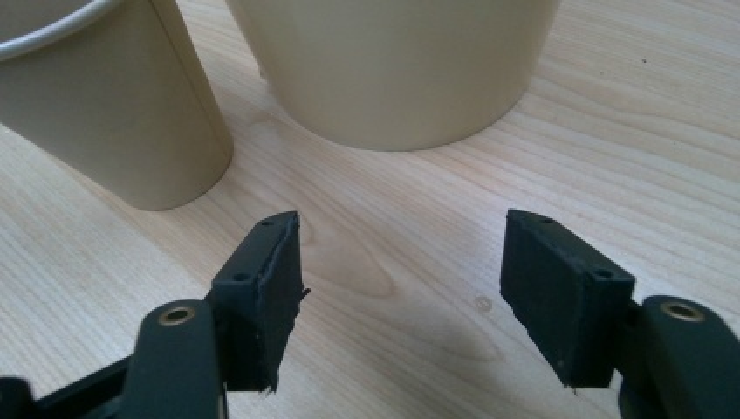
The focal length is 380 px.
- spatial distance the surface at (x=292, y=364) to the surface at (x=430, y=227): 7 centimeters
- camera-to-surface at (x=292, y=364) distance: 12 centimeters
- nearer the camera, the surface at (x=72, y=341) or the surface at (x=592, y=344): the surface at (x=592, y=344)
- the surface at (x=473, y=65) depth (from camera): 13 centimeters
- 3D dist the surface at (x=257, y=34) to the surface at (x=109, y=336): 12 centimeters
